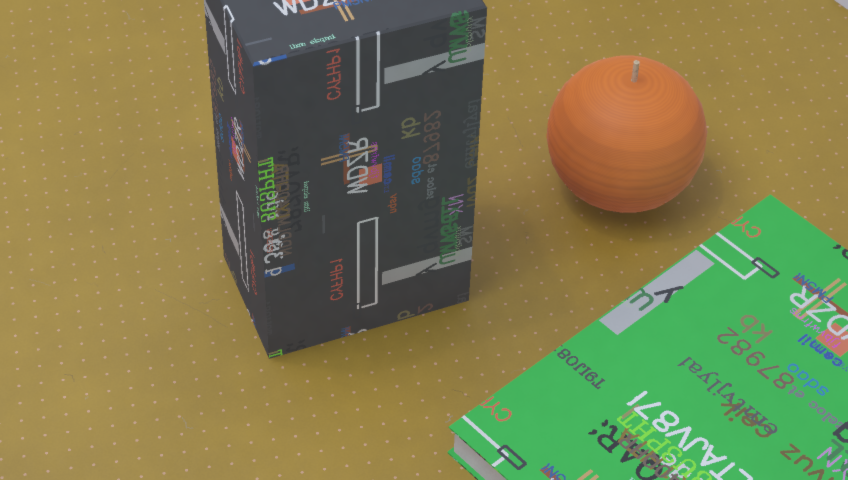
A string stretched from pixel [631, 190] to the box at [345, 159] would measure 14.7 centimeters.
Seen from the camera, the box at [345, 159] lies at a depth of 72.0 centimeters.
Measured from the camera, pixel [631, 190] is 81.2 centimeters away.
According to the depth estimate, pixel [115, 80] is 89.5 centimeters from the camera.
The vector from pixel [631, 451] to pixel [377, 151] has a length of 14.8 centimeters.
